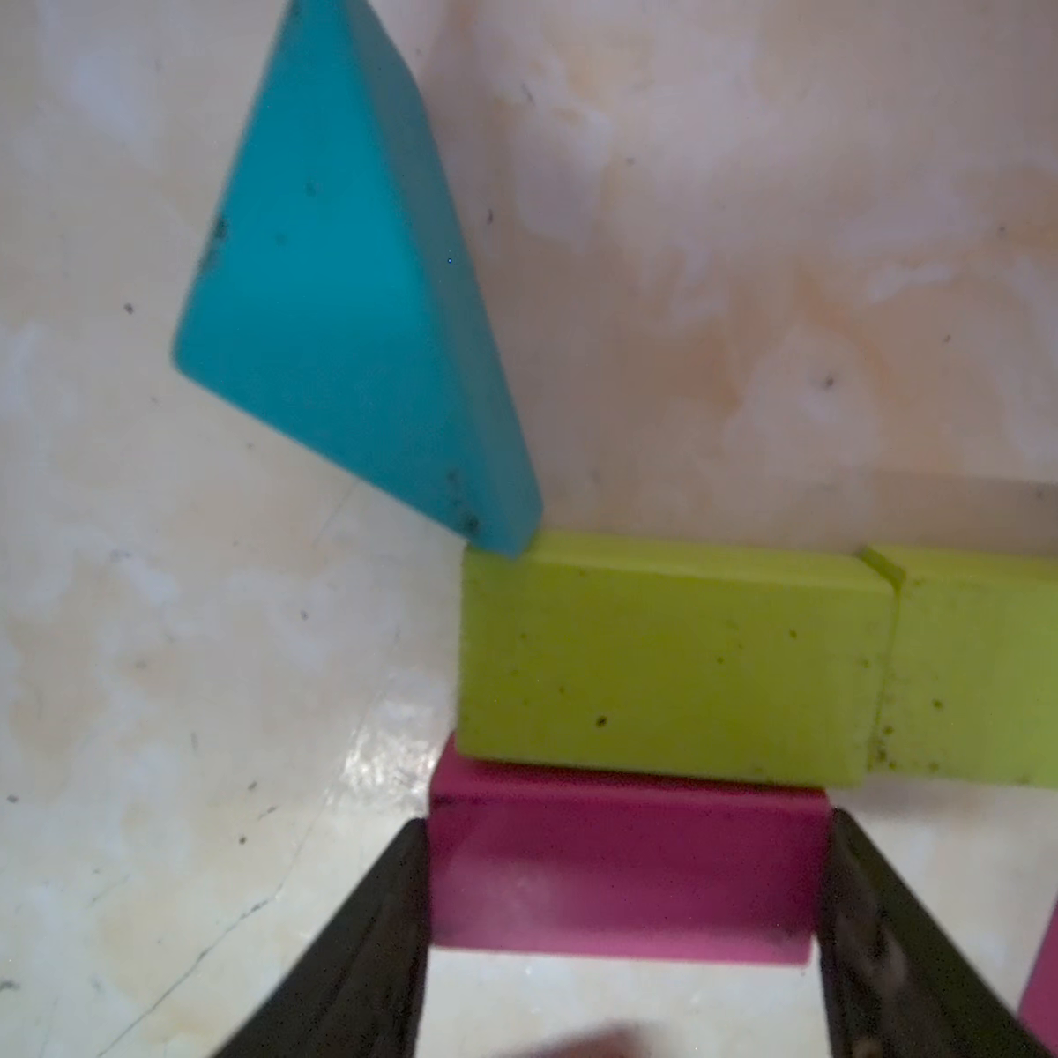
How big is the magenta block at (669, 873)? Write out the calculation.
Physical span ≈ 5.9 cm
Opposite edges: (430, 842), (819, 893)
Span in the image = √((819 - 430)² + (893 - 842)²) = 392 px
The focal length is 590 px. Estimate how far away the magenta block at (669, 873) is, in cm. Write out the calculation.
Depth = focal length · physical span / span in the image = 590 · 5.9 / 392 = 8.9 cm
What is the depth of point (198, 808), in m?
0.106
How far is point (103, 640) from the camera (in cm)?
10.0
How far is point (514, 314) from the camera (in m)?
0.088
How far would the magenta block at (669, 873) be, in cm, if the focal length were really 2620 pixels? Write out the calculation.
Depth = focal length · physical span / span in the image = 2620 · 5.9 / 392 = 39.4 cm
